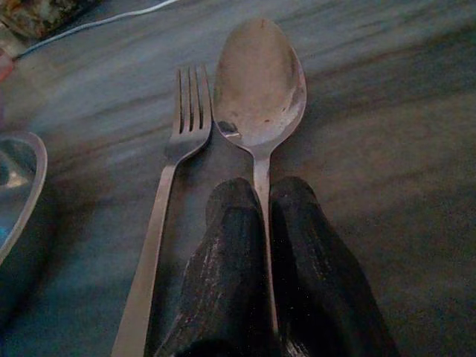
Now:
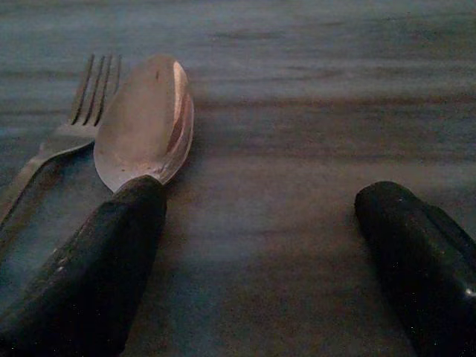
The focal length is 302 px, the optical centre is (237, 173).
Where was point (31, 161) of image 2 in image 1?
[164, 171]
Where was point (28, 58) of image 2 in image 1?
[117, 94]
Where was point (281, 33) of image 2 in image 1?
out of view
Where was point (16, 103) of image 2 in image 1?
[125, 131]
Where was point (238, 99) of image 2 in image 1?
[325, 69]
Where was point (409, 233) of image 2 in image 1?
on the gripper
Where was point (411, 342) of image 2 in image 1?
on the gripper
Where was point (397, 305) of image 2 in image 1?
on the gripper
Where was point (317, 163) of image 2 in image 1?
[437, 101]
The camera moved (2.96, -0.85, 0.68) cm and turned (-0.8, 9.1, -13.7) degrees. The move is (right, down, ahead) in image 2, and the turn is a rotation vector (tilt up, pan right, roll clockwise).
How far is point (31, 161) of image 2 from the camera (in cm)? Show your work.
Match in image 1: (164, 171)
Lens distortion: small
Without the rotation = (164, 171) rotated by (0.8, -9.1, 13.7) degrees = (114, 143)
Shift in x = 114 - 31 = 83 px
Pixels from centre = 114 - 237 = -123 px
Depth = (focal length * move right - pixels from centre * move ahead) / shift = (302 * 2.96 - (-123) * 0.68) / 83 = (893.92 - (-83.64)) / 83 = 977.56 / 83 = 11.8 cm
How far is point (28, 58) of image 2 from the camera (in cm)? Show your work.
Match in image 1: (117, 94)
Lens distortion: small
Without the rotation = (117, 94) rotated by (0.8, -9.1, 13.7) degrees = (82, 49)
Shift in x = 82 - 28 = 54 px
Pixels from centre = 82 - 237 = -155 px
Depth = (focal length * move right - pixels from centre * move ahead) / shift = (302 * 2.96 - (-155) * 0.68) / 54 = (893.92 - (-105.4)) / 54 = 999.32 / 54 = 18.5 cm
